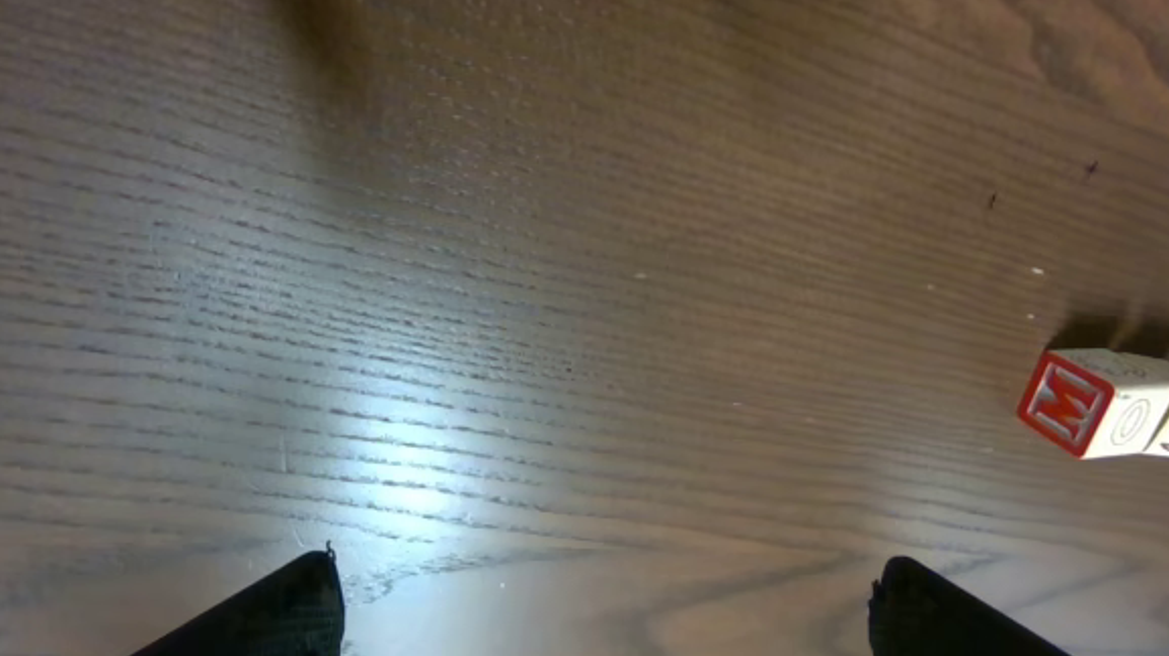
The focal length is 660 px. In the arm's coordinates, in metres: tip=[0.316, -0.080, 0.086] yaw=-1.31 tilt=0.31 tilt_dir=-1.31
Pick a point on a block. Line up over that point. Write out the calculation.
Block: at (1097, 399)
Where the gripper would land: (496, 332)
Error right in the image ≈ 0.200 m
Error up in the image ≈ -0.037 m
Image right, in the arm's axes = (cos(yaw), sin(yaw)) = (cos(-1.31), sin(-1.31)) = (0.258, -0.966)
Image up, in the arm's axes = (-sin(yaw), cos(yaw)) = (0.966, 0.258)
Move = error right × image right + error up × image up = 0.200 × (0.258, -0.966) + (-0.037) × (0.966, 0.258) = (0.016, -0.203) m
New position = tip + move = (0.316, -0.080) + (0.016, -0.203) = (0.332, -0.283) m
Length of the move = √(0.016² + (-0.203)²) = 0.204 m
Already lined up (within 0.02 m)? 0.204 ≥ 0.02, so no
